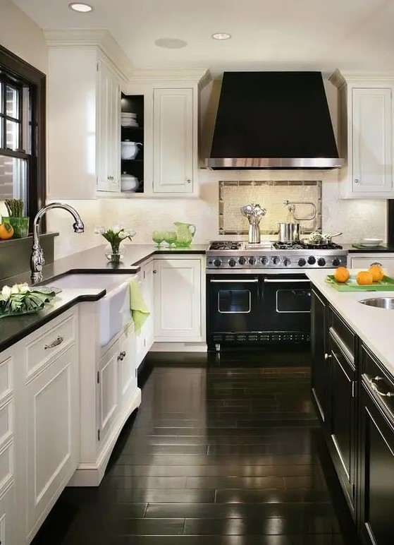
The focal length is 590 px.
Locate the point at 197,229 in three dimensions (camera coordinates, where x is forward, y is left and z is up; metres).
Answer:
(5.97, -0.01, 0.43)

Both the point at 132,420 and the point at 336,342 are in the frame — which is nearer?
the point at 336,342

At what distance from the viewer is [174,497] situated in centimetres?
266

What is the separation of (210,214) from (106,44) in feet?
6.76

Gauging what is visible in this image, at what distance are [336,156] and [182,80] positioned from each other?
1.59 metres

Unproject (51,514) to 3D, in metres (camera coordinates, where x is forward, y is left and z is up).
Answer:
(2.51, 0.62, -1.03)

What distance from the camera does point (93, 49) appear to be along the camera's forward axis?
14.2 feet

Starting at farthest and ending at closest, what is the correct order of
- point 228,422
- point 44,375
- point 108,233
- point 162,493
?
1. point 108,233
2. point 228,422
3. point 162,493
4. point 44,375

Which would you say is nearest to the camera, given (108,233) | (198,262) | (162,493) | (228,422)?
(162,493)

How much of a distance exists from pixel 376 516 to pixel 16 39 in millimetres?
3434

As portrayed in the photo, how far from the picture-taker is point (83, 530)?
7.79 feet

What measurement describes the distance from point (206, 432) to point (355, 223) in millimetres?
3281

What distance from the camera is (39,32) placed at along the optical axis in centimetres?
418

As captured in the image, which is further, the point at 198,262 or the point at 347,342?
the point at 198,262

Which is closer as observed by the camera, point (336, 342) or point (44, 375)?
point (44, 375)

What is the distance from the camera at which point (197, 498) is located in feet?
8.71

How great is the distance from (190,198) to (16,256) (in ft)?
7.85

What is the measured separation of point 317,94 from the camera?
551 centimetres

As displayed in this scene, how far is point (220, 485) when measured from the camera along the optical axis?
2.79 metres

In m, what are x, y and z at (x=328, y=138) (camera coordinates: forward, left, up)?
(5.46, -1.23, 1.24)

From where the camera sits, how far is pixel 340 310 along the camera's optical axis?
2.49 metres

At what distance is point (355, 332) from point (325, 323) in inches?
35.9

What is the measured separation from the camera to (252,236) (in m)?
5.70
